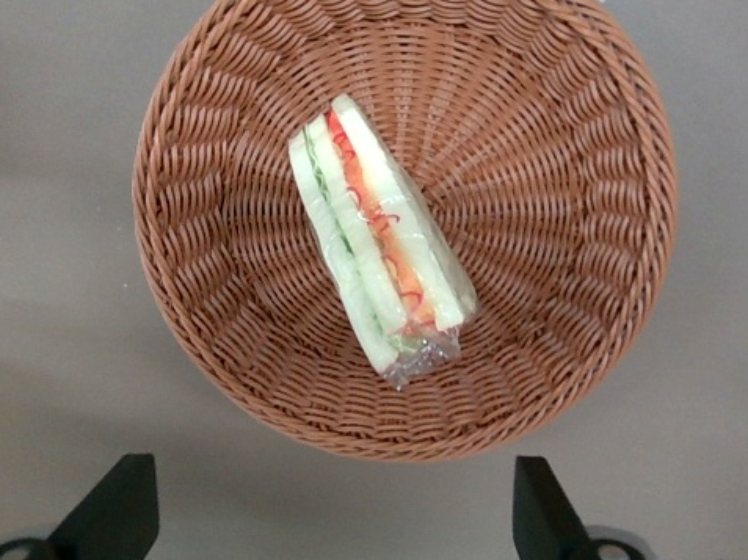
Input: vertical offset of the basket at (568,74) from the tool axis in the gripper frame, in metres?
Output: up by 0.128
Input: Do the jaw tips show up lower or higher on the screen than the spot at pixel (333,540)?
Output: Higher
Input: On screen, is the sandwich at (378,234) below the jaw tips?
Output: No
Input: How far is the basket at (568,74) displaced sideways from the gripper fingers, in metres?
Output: right by 0.111
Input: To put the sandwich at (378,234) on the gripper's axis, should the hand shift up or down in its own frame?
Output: up
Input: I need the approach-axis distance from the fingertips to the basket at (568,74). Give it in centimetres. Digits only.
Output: 18.3
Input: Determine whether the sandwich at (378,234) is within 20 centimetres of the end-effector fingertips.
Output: Yes
